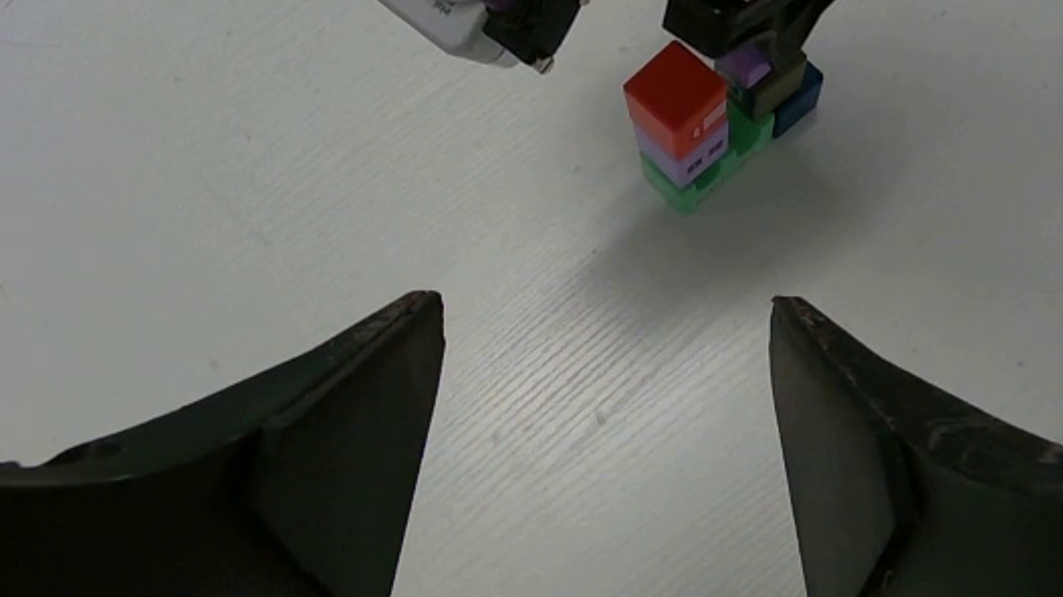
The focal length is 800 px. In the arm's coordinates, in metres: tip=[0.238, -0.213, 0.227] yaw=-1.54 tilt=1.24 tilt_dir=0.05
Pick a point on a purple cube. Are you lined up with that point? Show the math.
Purple cube: pixel (682, 170)
Going straight down, the gripper lands at: (650, 431)
Gap right in the image ~ 0.016 m
Gap up in the image ~ 0.101 m
Image right, in the arm's axes = (cos(yaw), sin(yaw)) = (cos(-1.54), sin(-1.54)) = (0.031, -1.000)
Image up, in the arm's axes = (-sin(yaw), cos(yaw)) = (1.000, 0.031)
Move = gap right * image right + gap up * image up = 0.016 * (0.031, -1.000) + 0.101 * (1.000, 0.031) = (0.101, -0.013) m
Target = tip + move = (0.238, -0.213) + (0.101, -0.013) = (0.339, -0.226) m
Distance to move = sqrt(0.101**2 + (-0.013)**2) = 0.102 m
Lined up (within 0.02 m)? 0.102 >= 0.02, so no
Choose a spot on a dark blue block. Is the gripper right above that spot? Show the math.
Dark blue block: pixel (803, 99)
Going straight down, the gripper lands at: (650, 431)
Gap right in the image ~ 0.073 m
Gap up in the image ~ 0.148 m
Image right, in the arm's axes = (cos(yaw), sin(yaw)) = (cos(-1.54), sin(-1.54)) = (0.031, -1.000)
Image up, in the arm's axes = (-sin(yaw), cos(yaw)) = (1.000, 0.031)
Move = gap right * image right + gap up * image up = 0.073 * (0.031, -1.000) + 0.148 * (1.000, 0.031) = (0.150, -0.068) m
Target = tip + move = (0.238, -0.213) + (0.150, -0.068) = (0.388, -0.281) m
Distance to move = sqrt(0.150**2 + (-0.068)**2) = 0.165 m
Lined up (within 0.02 m)? 0.165 >= 0.02, so no
